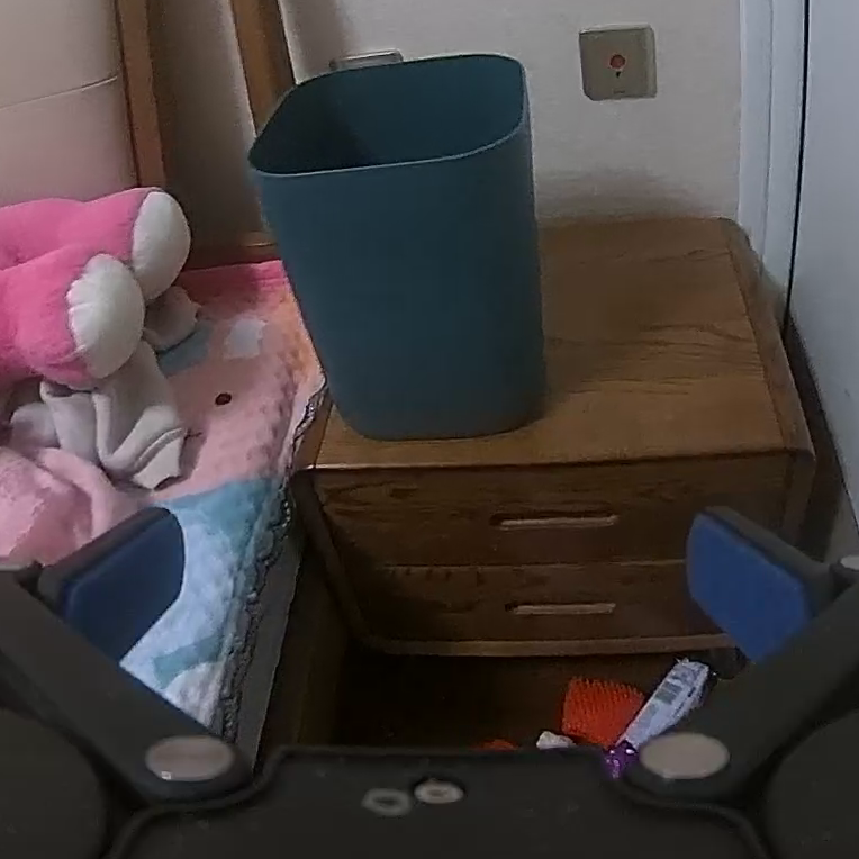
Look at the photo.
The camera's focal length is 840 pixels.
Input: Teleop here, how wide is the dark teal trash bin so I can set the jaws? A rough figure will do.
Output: Side to side, the width of the dark teal trash bin is about 20cm.
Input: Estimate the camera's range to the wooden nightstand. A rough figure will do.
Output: The camera is separated from the wooden nightstand by 81cm.
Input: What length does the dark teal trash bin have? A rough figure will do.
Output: The maximum extent of the dark teal trash bin is roughly 34cm.
